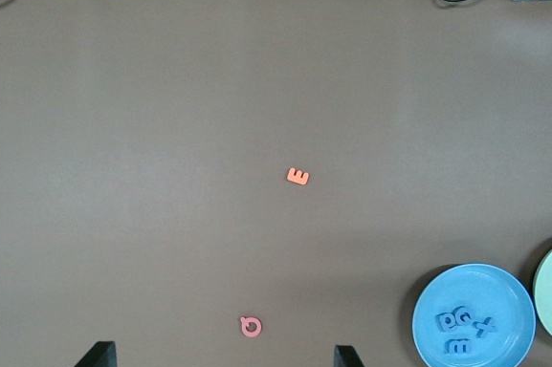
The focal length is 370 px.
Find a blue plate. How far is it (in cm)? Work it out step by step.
Location: (474, 313)
Edges: (431, 281), (516, 366)
Apparent size = sqrt((516 - 431)^2 + (366 - 281)^2) = 120 px
Real size: about 19.6 cm
Depth = focal length * real size / apparent size = 370 * 19.6 / 120 = 60.4 cm
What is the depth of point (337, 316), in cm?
61.9
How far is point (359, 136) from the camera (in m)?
0.606
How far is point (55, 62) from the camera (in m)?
0.602
